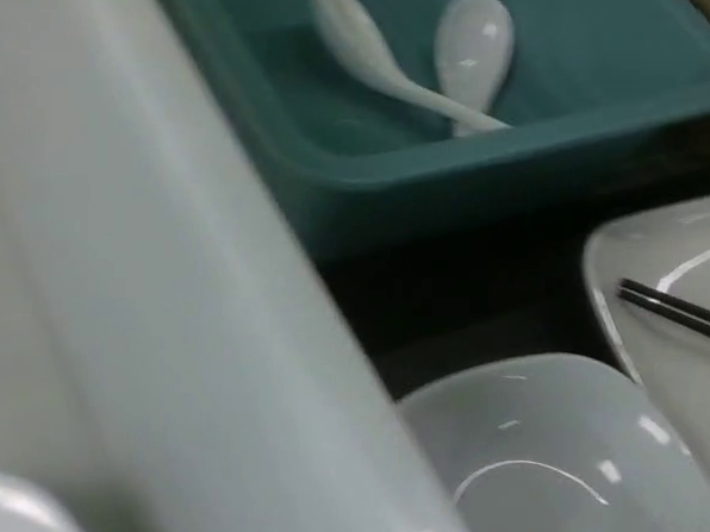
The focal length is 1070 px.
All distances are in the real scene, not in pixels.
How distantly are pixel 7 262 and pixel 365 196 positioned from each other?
14.4 cm

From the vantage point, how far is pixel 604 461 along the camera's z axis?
41.3 centimetres

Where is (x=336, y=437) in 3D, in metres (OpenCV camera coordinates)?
(-0.004, 0.039, 0.243)

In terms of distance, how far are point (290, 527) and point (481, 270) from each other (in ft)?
0.749

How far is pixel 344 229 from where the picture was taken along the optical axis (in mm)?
431

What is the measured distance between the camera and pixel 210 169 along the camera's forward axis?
0.288 m

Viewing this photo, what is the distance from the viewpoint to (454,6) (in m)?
0.571

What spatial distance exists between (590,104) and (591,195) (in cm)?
5.0

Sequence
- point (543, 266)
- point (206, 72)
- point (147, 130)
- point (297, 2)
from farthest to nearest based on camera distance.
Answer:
1. point (297, 2)
2. point (543, 266)
3. point (206, 72)
4. point (147, 130)

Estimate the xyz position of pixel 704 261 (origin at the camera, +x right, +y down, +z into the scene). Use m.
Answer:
(0.164, -0.002, 0.502)

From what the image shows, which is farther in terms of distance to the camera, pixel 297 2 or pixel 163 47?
pixel 297 2

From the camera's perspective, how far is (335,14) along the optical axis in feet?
1.774

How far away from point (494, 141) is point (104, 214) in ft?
0.490

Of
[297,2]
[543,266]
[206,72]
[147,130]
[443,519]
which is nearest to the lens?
[443,519]

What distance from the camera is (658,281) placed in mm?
488

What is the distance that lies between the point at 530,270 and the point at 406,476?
0.252 meters

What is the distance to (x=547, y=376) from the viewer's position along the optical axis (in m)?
0.415

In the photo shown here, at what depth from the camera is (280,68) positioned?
54.4 centimetres

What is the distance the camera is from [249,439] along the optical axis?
0.900 feet

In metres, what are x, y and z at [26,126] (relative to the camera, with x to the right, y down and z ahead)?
(-0.117, -0.049, 0.392)

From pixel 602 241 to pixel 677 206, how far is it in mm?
52

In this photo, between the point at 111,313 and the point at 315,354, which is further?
the point at 111,313

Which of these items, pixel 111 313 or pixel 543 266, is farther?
pixel 543 266
